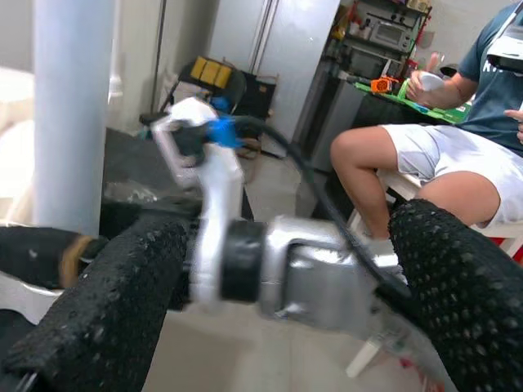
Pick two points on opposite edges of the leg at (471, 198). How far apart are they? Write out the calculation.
Actual size ≈ 16.8 cm
Endpoints: (435, 178), (495, 212)
Apparent size = √((495 − 435)² + (212 − 178)²) = 69 px
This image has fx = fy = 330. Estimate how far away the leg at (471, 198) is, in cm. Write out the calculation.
Distance = focal length × actual size / apparent size = 330 × 16.8 / 69 = 80.3 cm
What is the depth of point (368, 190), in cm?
102.1
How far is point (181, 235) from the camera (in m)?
0.100
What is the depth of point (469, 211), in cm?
81.8
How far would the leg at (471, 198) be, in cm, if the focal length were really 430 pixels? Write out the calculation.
Distance = focal length × actual size / apparent size = 430 × 16.8 / 69 = 104.7 cm
